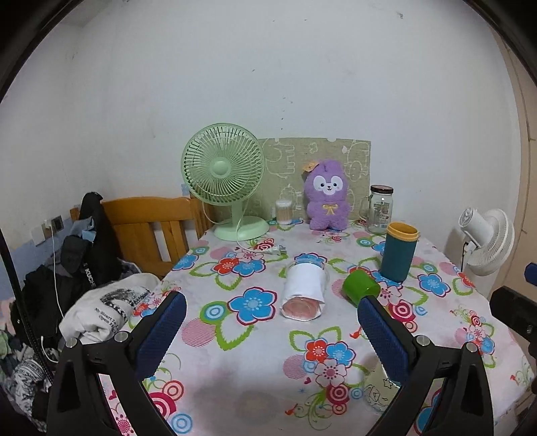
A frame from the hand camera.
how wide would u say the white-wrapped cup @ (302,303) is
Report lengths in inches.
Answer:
Something like 2.2 inches.
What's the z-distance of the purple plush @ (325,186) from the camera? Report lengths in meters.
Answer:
I'd estimate 0.592 meters.
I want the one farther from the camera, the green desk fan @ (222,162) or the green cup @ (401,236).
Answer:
The green desk fan lies farther out.
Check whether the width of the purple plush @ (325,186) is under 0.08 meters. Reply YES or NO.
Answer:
NO.
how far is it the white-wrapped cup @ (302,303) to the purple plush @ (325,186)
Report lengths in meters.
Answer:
Around 0.412 meters, point to point.
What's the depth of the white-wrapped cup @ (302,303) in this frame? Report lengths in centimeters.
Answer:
About 27.9 centimeters from the camera.
